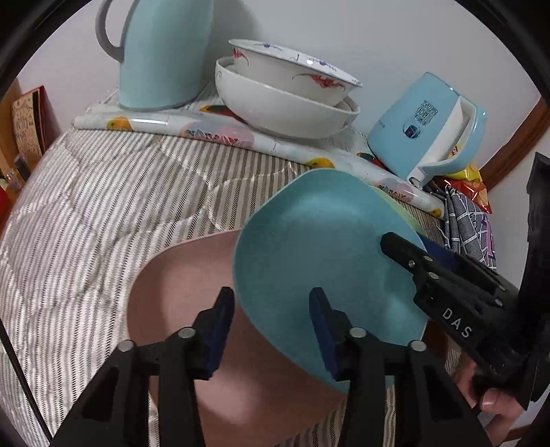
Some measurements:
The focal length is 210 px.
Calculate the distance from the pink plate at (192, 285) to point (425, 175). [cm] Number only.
35.9
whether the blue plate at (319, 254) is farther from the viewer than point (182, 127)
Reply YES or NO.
NO.
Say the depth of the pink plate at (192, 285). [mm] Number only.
135
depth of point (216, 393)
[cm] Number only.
10.9
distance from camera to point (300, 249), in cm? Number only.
14.5
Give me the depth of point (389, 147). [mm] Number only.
283
